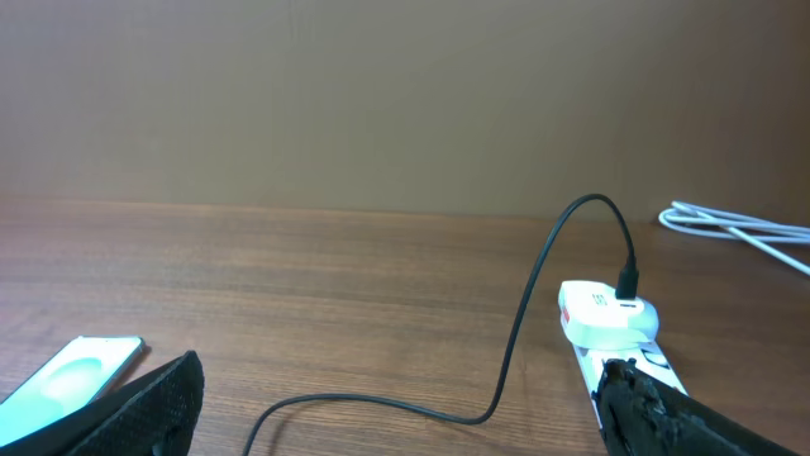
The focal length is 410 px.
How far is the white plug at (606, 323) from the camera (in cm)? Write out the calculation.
True size ≈ 5.3 cm
Edge pixels: (605, 348), (610, 286)
Apparent size = √((610 - 605)² + (348 - 286)²) = 62 px
Distance from the camera = focal length × true size / apparent size = 410 × 5.3 / 62 = 35.0 cm
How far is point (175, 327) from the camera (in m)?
0.398
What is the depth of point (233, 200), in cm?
67.5
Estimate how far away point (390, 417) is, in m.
0.306
